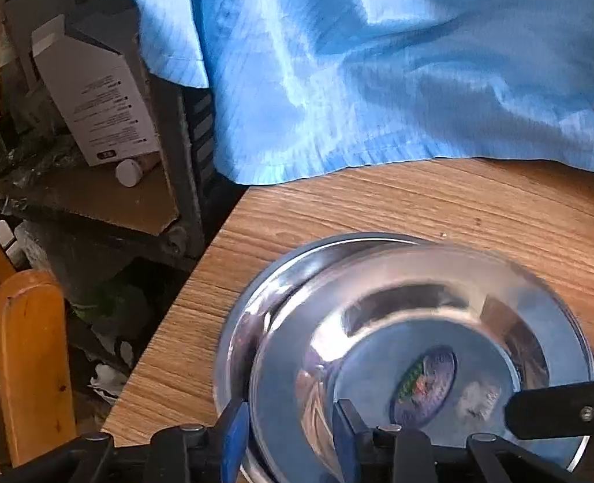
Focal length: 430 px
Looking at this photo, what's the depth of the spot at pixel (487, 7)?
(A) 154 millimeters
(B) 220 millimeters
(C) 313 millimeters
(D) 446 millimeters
C

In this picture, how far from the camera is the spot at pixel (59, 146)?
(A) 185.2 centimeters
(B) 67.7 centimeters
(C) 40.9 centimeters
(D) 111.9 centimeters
C

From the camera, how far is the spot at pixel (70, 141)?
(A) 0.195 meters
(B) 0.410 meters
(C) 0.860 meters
B

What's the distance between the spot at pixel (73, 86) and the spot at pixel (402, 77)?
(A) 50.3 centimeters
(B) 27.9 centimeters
B

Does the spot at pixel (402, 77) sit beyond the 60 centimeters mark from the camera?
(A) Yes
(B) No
B

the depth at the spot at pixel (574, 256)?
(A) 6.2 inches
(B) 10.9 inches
B

